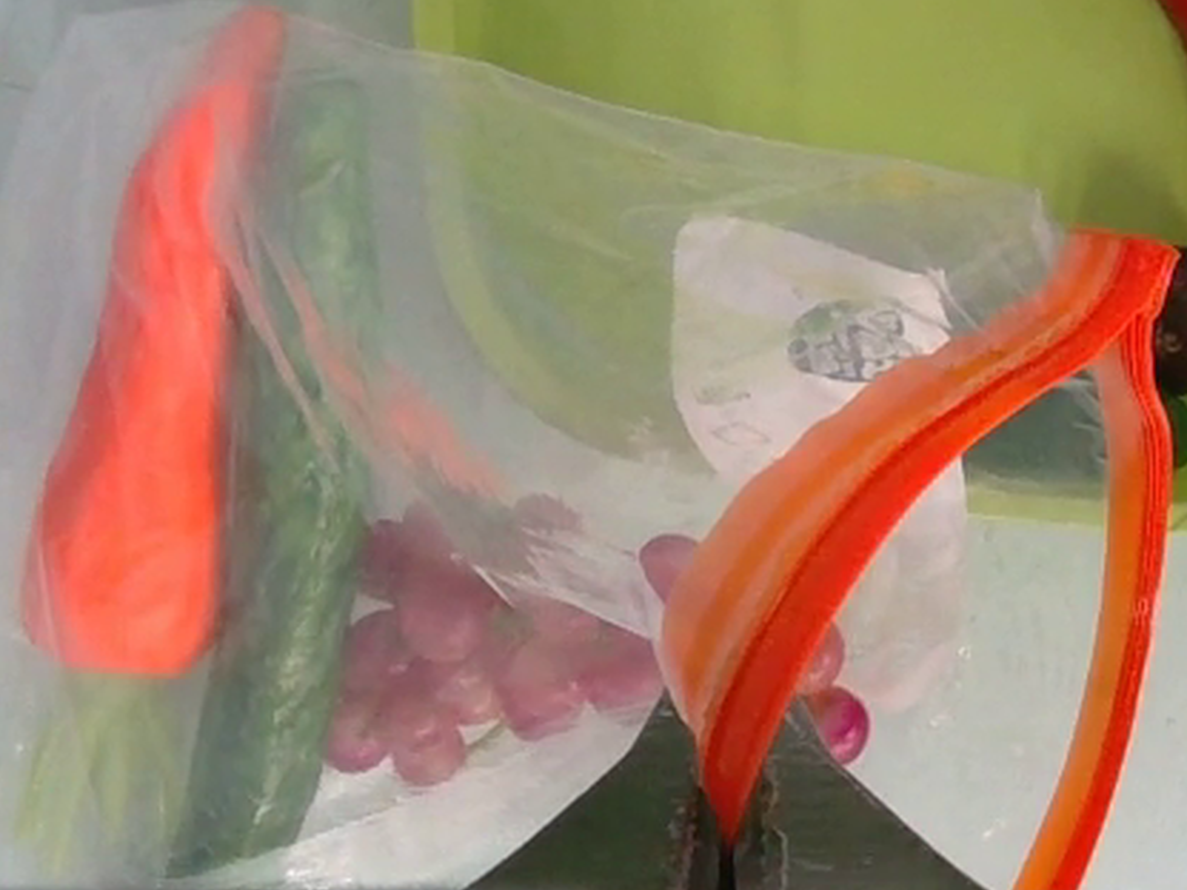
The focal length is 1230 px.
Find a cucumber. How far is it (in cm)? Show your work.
Location: (298, 489)
Edge pixels: (231, 479), (364, 497)
Apparent size = √((364 − 231)² + (497 − 479)²) = 134 px
Real size ≈ 3.0 cm
Depth = focal length × real size ÷ apparent size = 1230 × 3.0 ÷ 134 = 27.5 cm
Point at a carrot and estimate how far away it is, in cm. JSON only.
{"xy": [121, 563], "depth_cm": 27.5}
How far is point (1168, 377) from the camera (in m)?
0.409
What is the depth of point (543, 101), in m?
0.338
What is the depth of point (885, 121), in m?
0.391
